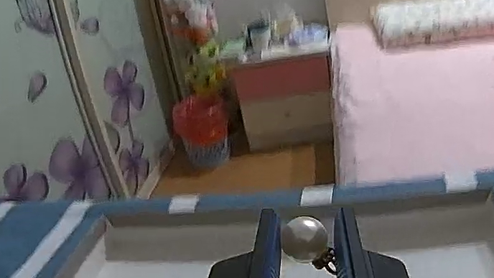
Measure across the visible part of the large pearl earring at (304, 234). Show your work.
True span: about 1.3 cm
Endpoints: (304, 216), (304, 263)
Span in the image = 263 - 216 = 47 px
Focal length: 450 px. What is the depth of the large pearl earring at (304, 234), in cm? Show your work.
Distance from the camera = focal length * true span / span in the image = 450 * 1.3 / 47 = 12.4 cm
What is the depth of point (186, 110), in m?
2.047
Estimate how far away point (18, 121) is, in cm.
114.6
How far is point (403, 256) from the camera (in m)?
0.305
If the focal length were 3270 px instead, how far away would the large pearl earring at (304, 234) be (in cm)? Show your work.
Distance from the camera = focal length * true span / span in the image = 3270 * 1.3 / 47 = 90.4 cm
